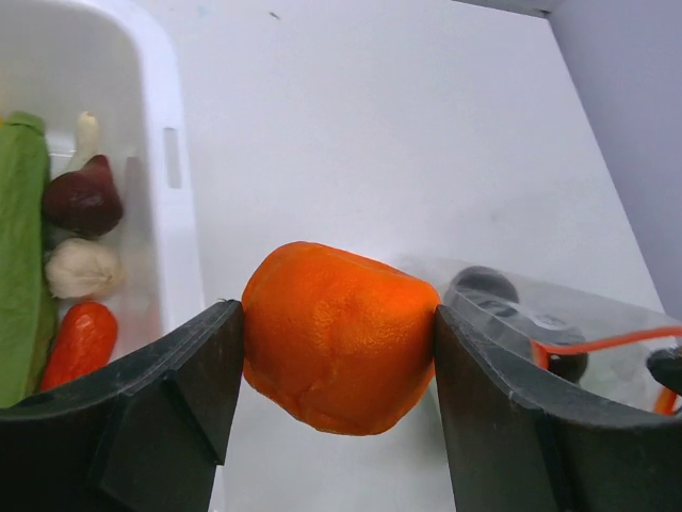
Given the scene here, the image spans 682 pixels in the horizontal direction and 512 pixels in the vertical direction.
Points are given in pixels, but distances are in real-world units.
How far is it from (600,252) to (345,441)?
1.750 feet

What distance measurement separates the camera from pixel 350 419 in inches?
5.20

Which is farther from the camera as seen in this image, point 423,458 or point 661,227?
point 661,227

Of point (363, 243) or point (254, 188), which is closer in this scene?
point (254, 188)

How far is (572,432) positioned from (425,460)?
452mm

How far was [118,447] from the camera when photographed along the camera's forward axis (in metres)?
0.071

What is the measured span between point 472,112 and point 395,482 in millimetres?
496

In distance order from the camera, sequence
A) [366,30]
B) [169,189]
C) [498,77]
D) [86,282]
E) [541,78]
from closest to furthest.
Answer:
1. [169,189]
2. [86,282]
3. [366,30]
4. [498,77]
5. [541,78]

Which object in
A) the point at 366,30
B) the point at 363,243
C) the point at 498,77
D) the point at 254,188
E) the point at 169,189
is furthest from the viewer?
the point at 498,77

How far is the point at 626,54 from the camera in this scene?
771 mm

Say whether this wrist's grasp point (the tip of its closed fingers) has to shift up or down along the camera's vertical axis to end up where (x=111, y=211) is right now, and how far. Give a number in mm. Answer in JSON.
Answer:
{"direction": "up", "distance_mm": 49}

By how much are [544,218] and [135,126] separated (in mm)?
572

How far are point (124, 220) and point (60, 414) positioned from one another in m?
0.303

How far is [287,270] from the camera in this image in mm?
144

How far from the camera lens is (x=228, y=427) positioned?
0.130 meters

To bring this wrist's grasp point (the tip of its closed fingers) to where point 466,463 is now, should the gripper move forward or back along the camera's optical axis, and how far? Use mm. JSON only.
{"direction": "back", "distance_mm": 49}

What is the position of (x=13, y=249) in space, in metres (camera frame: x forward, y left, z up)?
(0.294, 0.207, 0.004)

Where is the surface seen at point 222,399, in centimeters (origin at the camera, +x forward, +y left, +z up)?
(12.2, 3.1, -3.8)

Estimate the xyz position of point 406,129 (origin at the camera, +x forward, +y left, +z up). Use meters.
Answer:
(0.582, -0.083, 0.159)

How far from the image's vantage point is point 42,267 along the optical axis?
12.23 inches

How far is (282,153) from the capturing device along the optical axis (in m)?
0.481

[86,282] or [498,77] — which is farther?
[498,77]

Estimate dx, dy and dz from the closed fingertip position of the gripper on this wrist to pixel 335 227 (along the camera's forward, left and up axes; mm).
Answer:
(338, 5, 48)

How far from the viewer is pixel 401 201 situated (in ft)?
1.782

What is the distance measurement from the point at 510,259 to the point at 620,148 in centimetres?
37.7

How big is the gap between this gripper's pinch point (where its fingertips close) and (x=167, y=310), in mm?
131

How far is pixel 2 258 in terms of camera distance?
0.289 m
